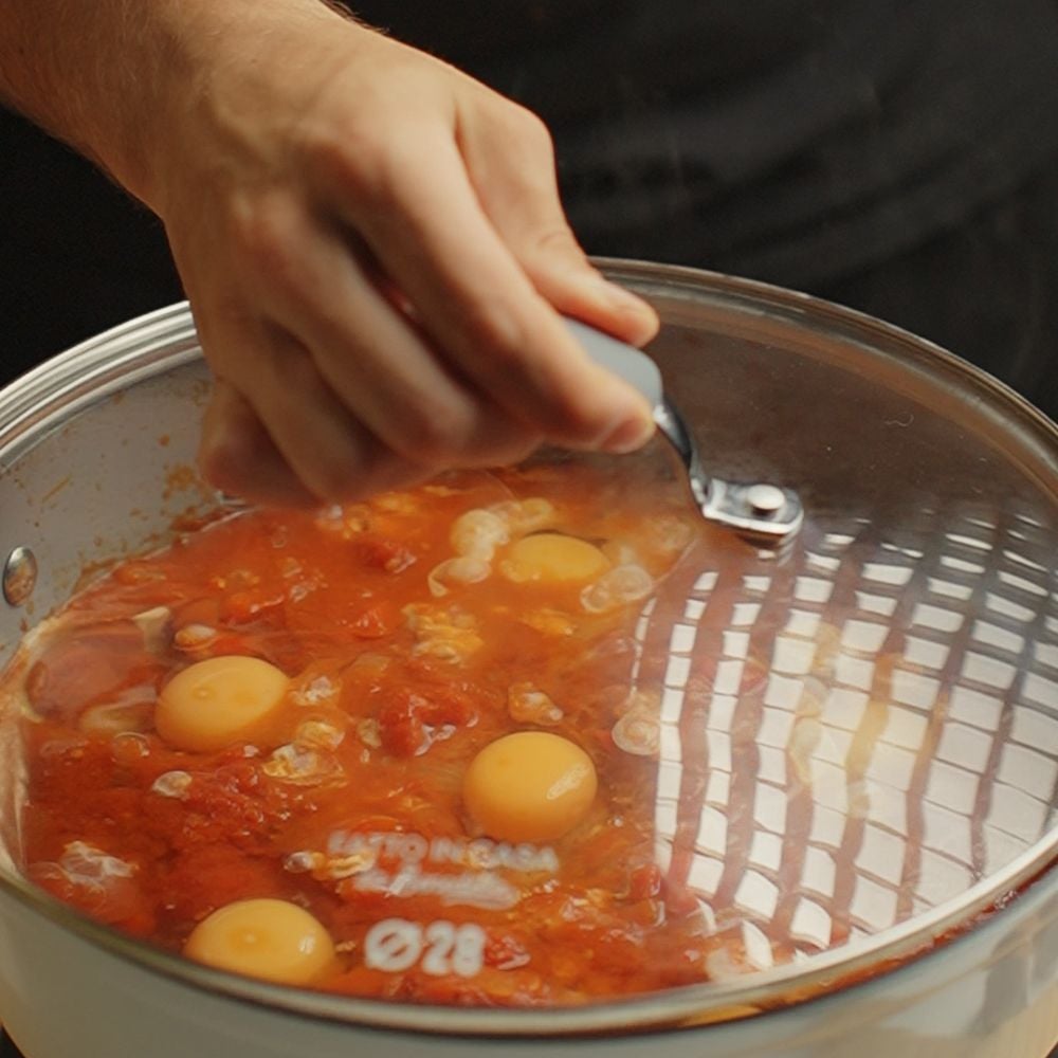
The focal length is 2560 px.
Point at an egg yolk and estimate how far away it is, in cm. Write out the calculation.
Location: (263, 942)
Opposite edges: (192, 933), (333, 950)
Apparent size = √((333 − 192)² + (950 − 933)²) = 142 px
True size ≈ 3.5 cm
Distance = focal length × true size / apparent size = 2560 × 3.5 / 142 = 63.1 cm
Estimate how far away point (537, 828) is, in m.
0.651
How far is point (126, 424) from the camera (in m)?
0.776
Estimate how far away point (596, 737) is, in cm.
68.4
